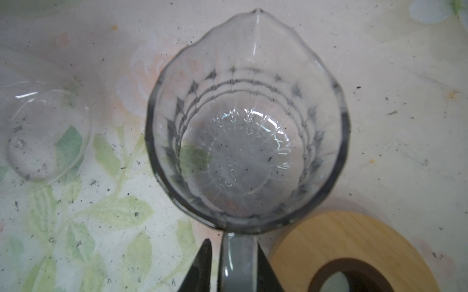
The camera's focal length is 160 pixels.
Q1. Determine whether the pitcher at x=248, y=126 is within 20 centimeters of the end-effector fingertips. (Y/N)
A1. Y

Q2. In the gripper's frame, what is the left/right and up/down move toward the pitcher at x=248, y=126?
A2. right by 2.0 centimeters, then up by 3.8 centimeters

